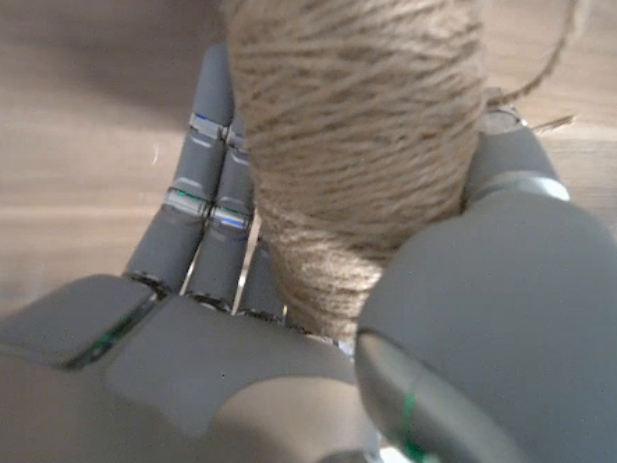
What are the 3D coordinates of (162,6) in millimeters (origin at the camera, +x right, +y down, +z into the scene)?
(-61, -86, 129)

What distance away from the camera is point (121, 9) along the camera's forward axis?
12.9cm

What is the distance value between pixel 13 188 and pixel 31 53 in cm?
15.0

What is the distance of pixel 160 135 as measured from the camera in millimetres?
197

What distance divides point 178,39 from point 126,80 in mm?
39

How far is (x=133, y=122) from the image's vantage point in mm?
184

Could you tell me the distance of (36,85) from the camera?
15.7 cm

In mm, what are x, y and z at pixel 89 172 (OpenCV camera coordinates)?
(-162, -40, 225)

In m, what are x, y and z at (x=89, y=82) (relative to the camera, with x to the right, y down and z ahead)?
(-0.113, -0.070, 0.158)

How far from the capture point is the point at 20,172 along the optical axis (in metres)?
0.220

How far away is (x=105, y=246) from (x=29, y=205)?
0.254ft

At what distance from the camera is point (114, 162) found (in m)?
0.219

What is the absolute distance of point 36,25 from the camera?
0.132 m

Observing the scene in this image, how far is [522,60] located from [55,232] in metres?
0.399

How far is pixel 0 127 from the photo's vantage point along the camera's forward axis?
18.0cm

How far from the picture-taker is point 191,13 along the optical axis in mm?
132
